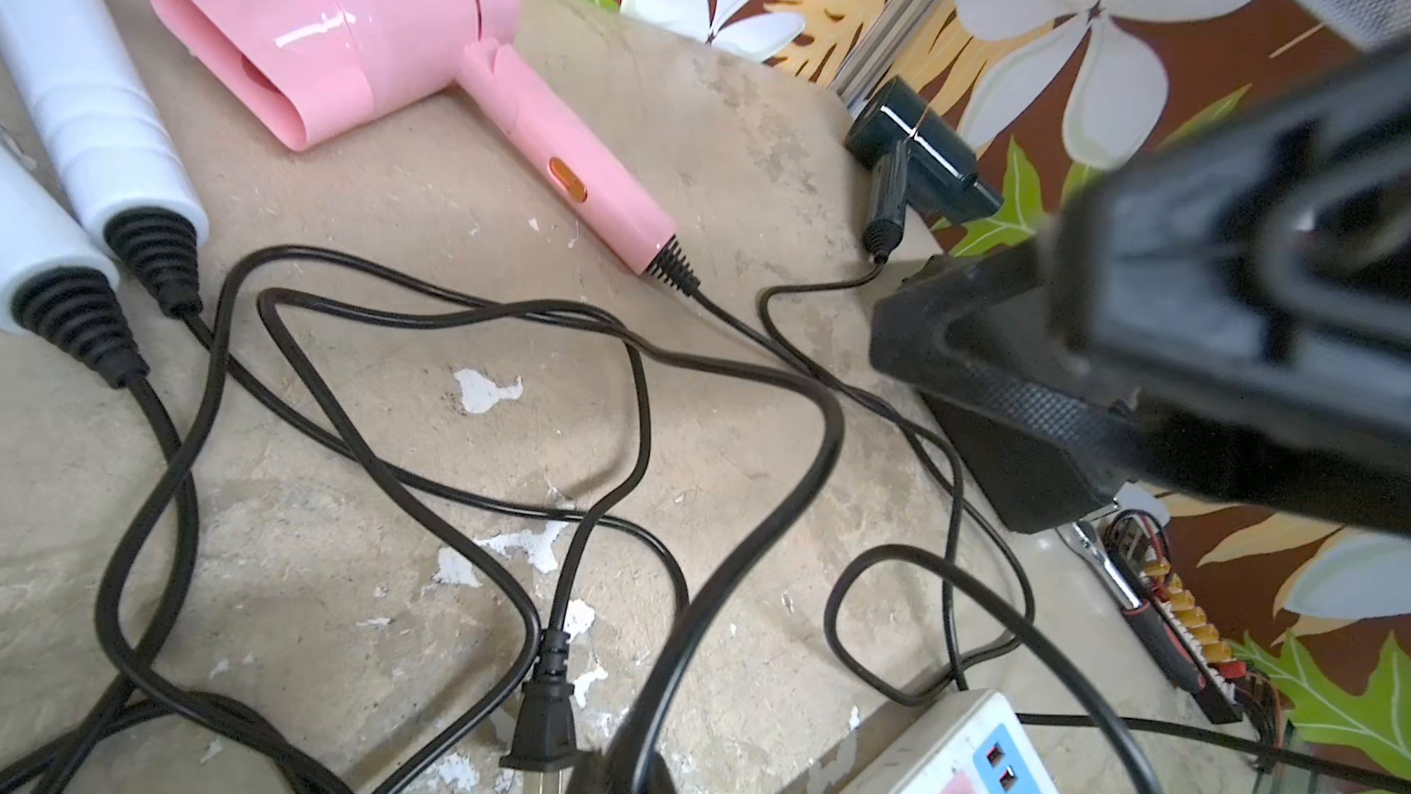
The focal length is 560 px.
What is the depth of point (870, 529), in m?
0.324
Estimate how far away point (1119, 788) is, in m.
0.330
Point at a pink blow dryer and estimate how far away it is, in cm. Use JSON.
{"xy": [325, 57], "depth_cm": 21.8}
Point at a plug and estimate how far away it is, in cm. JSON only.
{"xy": [545, 753], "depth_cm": 16.6}
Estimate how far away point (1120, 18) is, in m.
0.501
